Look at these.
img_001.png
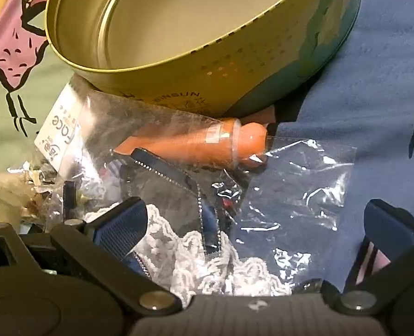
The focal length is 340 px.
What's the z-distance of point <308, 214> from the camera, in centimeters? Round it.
20
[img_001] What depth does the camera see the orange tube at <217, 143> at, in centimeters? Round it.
21
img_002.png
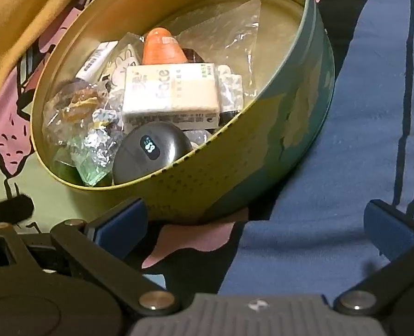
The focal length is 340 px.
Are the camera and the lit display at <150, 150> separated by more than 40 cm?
Nope
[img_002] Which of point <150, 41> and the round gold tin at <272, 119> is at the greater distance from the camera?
point <150, 41>
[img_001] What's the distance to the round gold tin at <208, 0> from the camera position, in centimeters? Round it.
30
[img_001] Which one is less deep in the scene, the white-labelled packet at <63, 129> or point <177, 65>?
point <177, 65>
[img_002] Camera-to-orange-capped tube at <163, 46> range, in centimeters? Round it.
33
